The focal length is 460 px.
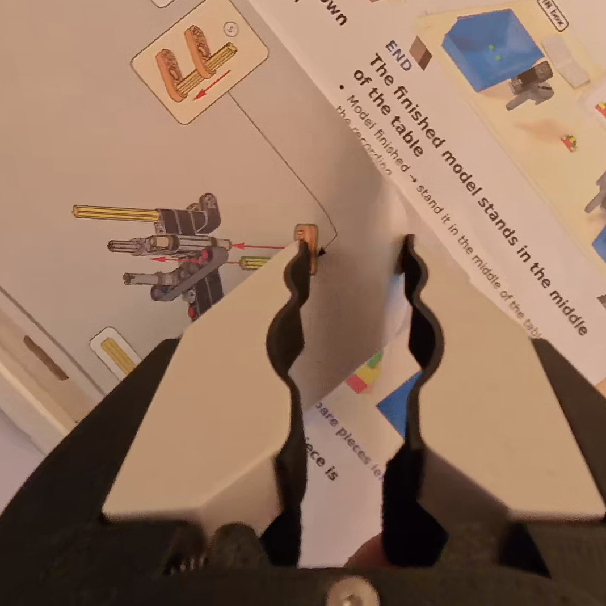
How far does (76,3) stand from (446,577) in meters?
0.174

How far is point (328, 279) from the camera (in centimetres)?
15.2

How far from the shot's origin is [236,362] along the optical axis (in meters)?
0.089

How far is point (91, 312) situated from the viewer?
0.521ft

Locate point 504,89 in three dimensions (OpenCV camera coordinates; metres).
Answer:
(0.066, -0.070, 0.140)

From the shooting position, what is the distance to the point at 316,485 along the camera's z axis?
6.43 inches

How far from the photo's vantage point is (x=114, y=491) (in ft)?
0.226

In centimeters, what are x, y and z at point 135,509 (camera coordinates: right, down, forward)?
(-2.2, 2.8, 6.7)

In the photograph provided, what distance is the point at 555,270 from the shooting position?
0.145m

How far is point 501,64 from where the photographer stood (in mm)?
139

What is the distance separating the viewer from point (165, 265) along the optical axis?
155mm

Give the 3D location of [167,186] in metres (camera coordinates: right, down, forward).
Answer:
(-0.042, -0.037, 0.151)

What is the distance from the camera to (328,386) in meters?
0.158
